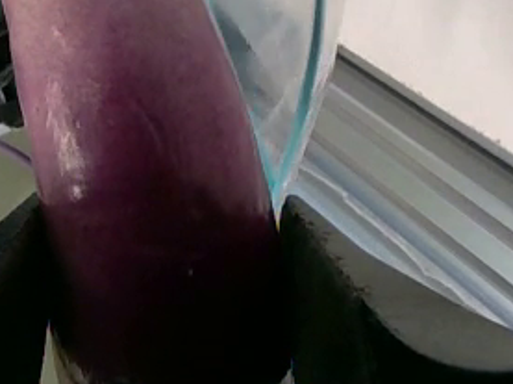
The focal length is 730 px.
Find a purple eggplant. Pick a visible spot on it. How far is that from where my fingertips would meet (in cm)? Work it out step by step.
Where the fingertips would meet: at (167, 198), depth ≈ 14.9 cm
Purple eggplant: at (171, 316), depth ≈ 11.6 cm
Forward = object depth - fingertip depth = 11.6 - 14.9 = -3.3 cm
Right of the fingertips ≈ 0.1 cm
Down from the fingertips ≈ 1.5 cm
Distance = √(forward² + right² + down²) = √((-3.3)² + 0.1² + 1.5²) = 3.6 cm
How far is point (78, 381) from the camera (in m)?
0.120
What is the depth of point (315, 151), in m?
0.466
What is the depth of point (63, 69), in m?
0.122
